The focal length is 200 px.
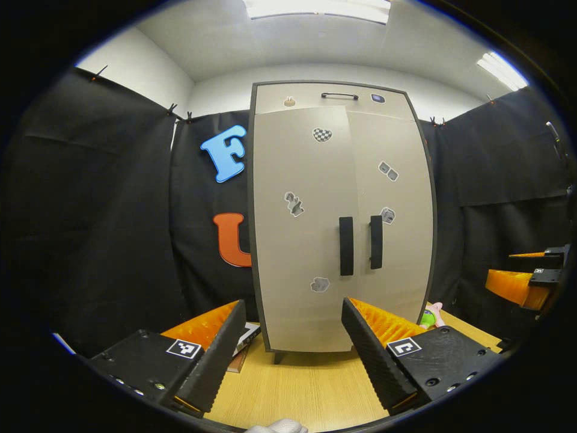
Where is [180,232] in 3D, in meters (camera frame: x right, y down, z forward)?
(-0.609, 0.099, 0.959)

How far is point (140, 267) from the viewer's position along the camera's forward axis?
66.8 centimetres

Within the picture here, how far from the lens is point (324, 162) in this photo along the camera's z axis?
431mm

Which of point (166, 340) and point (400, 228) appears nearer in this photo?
point (166, 340)

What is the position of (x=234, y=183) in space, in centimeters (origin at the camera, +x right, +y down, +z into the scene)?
(-29.9, -20.4, 101.2)

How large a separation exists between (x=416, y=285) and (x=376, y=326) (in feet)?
1.587

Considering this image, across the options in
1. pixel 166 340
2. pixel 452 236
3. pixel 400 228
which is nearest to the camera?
pixel 166 340

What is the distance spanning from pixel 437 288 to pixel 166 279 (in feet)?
5.187

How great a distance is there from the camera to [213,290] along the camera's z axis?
3.212 ft

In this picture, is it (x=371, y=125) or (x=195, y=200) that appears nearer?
(x=371, y=125)

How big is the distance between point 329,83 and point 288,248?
0.580m

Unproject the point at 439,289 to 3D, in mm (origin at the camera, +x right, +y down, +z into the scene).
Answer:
(946, 526, 855)

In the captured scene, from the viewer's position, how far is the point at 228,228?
997 millimetres

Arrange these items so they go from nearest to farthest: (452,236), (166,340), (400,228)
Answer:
(166,340) → (400,228) → (452,236)

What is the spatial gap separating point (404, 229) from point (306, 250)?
0.859 ft

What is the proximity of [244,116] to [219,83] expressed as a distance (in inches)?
37.07

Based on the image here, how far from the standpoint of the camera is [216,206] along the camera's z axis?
3.290 ft

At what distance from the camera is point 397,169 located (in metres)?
0.429

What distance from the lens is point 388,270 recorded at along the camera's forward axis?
1.424 ft

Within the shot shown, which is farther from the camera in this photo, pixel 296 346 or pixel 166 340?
pixel 296 346

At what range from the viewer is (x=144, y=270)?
683 mm

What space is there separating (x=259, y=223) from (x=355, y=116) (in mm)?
419

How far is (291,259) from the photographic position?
44.1 cm
